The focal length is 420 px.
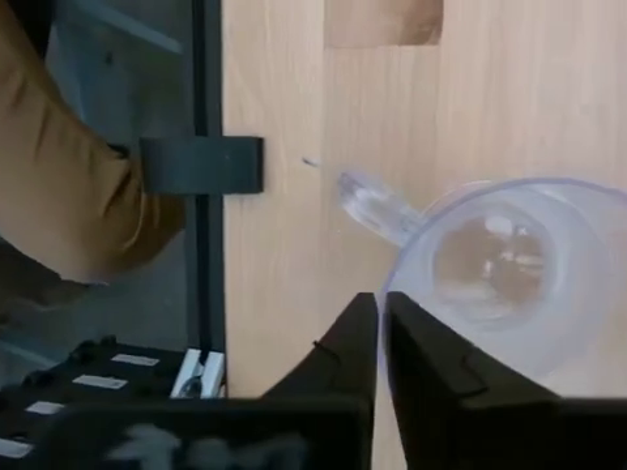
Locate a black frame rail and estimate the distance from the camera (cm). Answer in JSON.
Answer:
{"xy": [208, 196], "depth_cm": 19.3}

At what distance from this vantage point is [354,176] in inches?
6.95

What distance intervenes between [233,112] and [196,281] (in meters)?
0.08

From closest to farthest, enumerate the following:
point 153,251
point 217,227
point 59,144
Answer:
1. point 217,227
2. point 59,144
3. point 153,251

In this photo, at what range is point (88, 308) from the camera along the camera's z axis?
1.14 m

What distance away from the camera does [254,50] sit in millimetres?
179

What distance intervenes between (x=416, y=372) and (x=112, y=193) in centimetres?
49.2

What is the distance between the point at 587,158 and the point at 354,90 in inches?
3.66

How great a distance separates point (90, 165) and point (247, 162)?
38.1cm

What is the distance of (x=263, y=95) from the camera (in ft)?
0.60

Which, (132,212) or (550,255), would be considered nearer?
(550,255)

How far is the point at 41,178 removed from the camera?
18.45 inches

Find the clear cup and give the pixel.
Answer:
(545,287)

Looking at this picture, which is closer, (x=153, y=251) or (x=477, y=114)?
(x=477, y=114)

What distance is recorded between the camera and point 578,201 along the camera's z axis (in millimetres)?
155

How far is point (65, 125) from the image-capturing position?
489mm

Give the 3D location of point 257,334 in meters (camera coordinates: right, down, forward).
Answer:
(-0.026, 0.047, 0.201)

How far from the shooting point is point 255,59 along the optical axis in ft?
0.59

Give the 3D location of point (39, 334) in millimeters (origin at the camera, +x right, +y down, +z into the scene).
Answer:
(-757, 277, 1203)
